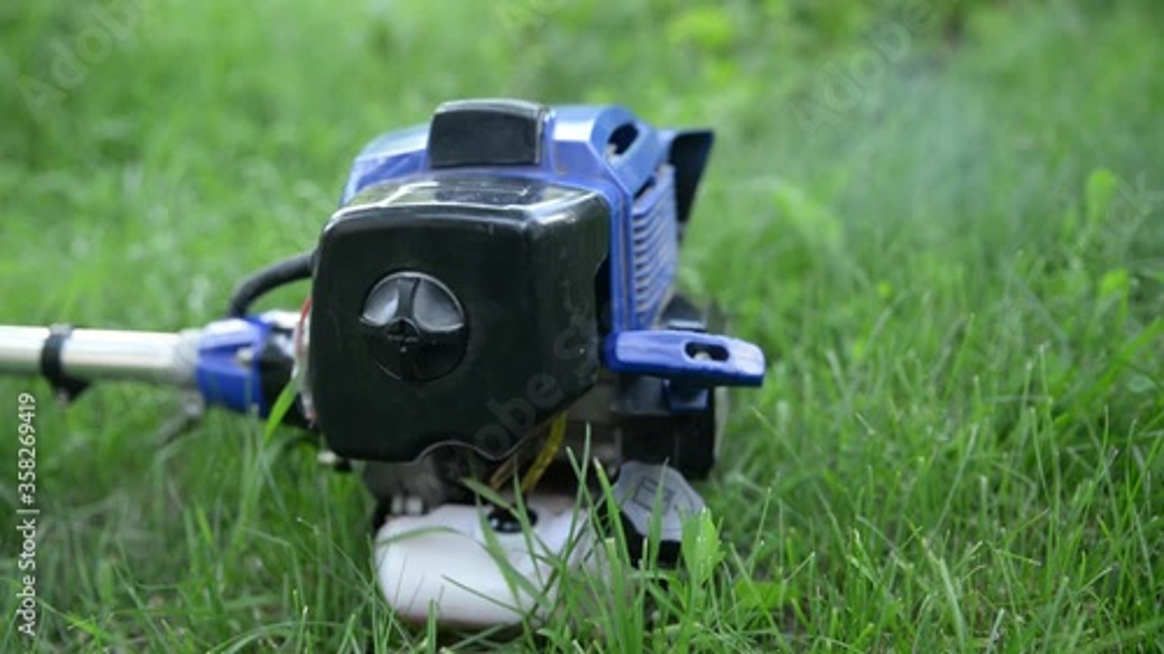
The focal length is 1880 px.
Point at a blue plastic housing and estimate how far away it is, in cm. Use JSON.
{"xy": [636, 226], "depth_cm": 89.4}
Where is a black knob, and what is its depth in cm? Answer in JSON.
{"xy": [415, 327], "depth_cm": 78.8}
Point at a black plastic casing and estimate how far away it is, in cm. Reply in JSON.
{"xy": [497, 299], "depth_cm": 79.1}
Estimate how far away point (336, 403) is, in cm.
82.3
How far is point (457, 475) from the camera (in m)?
0.897
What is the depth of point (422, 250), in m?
0.793
